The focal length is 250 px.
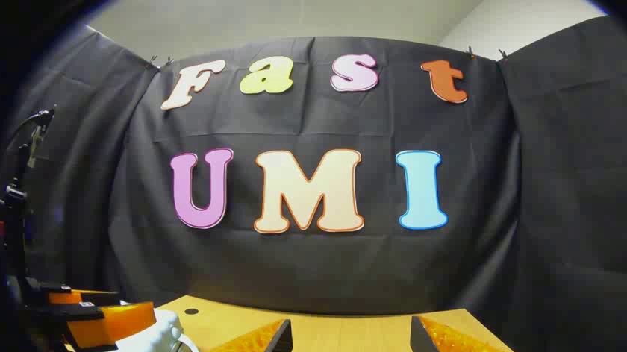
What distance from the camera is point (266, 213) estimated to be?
0.79 metres

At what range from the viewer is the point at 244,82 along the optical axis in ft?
3.22

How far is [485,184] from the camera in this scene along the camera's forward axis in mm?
733

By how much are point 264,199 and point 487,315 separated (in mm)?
1005

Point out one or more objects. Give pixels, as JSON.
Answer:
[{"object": "cable", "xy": [25, 124]}, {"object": "suitcase", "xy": [137, 347]}]

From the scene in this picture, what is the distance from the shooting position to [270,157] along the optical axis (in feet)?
2.82

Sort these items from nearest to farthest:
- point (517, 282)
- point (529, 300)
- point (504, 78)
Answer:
point (529, 300), point (517, 282), point (504, 78)

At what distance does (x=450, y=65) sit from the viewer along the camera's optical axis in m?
0.94

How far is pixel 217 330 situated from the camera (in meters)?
0.55

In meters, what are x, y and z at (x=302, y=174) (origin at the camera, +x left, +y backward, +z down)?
(0.037, -0.828, -0.005)

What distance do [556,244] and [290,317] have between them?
983mm

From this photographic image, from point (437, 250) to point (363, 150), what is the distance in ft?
1.57

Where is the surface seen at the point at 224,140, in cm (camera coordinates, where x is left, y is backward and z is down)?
(35.0, -89.3, -16.7)

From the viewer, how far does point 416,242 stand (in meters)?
0.72

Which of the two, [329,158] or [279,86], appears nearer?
[329,158]

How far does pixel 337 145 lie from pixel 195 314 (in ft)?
2.80

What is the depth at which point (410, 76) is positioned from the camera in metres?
0.93

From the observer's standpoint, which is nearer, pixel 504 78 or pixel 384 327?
pixel 384 327
